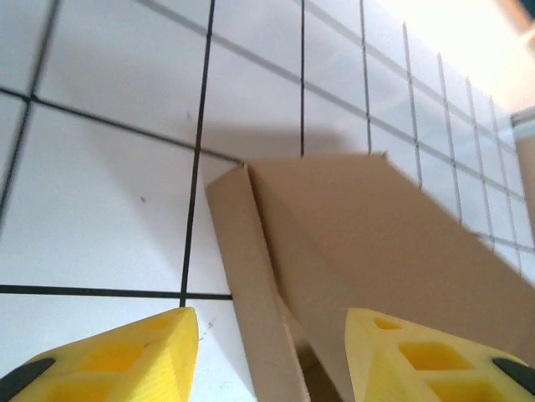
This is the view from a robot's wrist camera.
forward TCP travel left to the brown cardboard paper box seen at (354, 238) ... 8.7cm
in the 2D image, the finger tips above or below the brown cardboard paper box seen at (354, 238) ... below
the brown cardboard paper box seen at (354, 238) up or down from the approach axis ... down
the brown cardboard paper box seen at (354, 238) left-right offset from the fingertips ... 4.7cm to the right
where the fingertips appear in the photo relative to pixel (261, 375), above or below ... above
